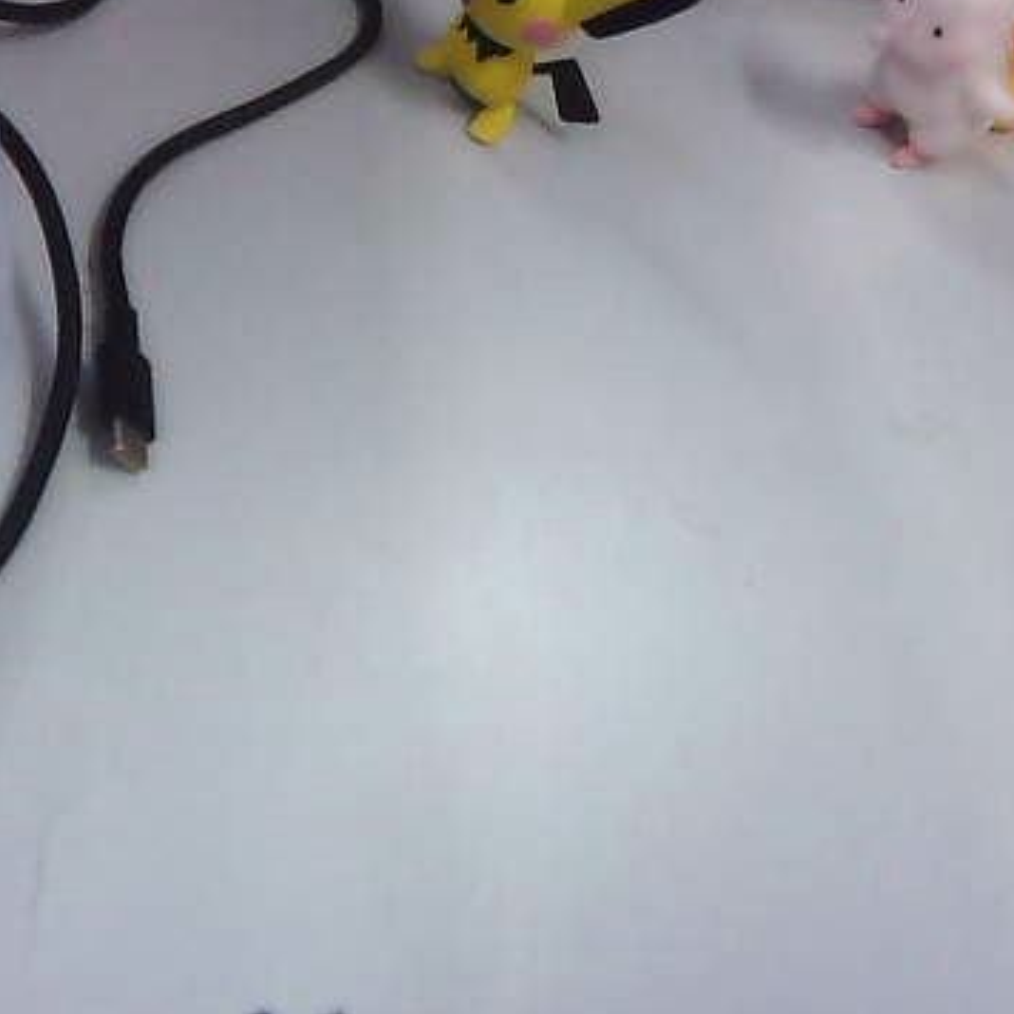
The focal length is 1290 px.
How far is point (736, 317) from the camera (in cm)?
29.4
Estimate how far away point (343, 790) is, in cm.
20.1
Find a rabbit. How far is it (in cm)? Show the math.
Location: (944, 32)
Opposite edges: (884, 1), (1010, 37)
Apparent span = √((1010 − 884)² + (37 − 1)²) = 131 px
Physical span ≈ 3.2 cm
Depth = focal length × physical span / apparent span = 1290 × 3.2 / 131 = 31.5 cm
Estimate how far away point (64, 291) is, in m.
0.241
